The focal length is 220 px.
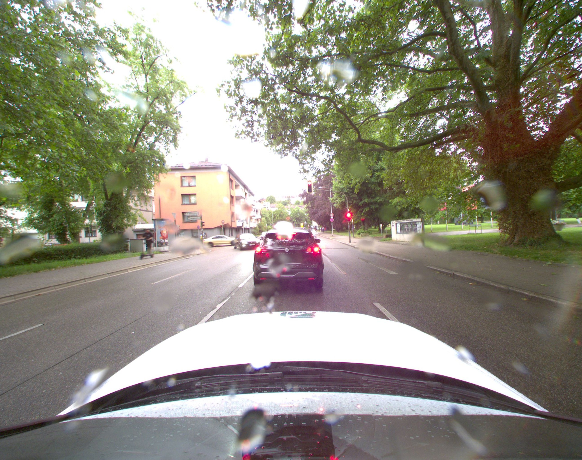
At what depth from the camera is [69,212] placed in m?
18.0

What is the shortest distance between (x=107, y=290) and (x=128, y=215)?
12.7 m

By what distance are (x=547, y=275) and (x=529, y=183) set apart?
19.0 ft

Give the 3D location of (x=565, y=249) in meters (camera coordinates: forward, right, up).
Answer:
(7.76, 9.66, -0.73)

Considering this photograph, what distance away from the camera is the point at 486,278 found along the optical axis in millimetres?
5836

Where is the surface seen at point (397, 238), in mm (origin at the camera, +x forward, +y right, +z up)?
(19773, 9271, -892)

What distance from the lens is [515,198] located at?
9.19 metres

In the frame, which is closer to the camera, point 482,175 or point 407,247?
point 482,175

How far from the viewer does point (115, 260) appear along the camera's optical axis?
13190 millimetres

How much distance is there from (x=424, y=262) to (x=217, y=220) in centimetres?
3065

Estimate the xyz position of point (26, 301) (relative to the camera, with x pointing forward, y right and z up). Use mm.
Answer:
(6092, -7515, -1998)

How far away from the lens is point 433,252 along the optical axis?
36.3 feet

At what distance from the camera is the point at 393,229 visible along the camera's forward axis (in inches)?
806

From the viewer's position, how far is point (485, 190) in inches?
361

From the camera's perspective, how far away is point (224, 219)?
111 ft

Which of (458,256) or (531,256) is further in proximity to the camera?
(458,256)

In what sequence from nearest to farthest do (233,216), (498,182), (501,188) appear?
(498,182)
(501,188)
(233,216)

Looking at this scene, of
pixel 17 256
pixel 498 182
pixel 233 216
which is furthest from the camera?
pixel 233 216

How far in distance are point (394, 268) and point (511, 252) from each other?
4599mm

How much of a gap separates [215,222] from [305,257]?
31.3 meters

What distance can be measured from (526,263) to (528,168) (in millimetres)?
4754

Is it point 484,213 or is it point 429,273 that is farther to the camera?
point 484,213

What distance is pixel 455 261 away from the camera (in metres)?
8.27
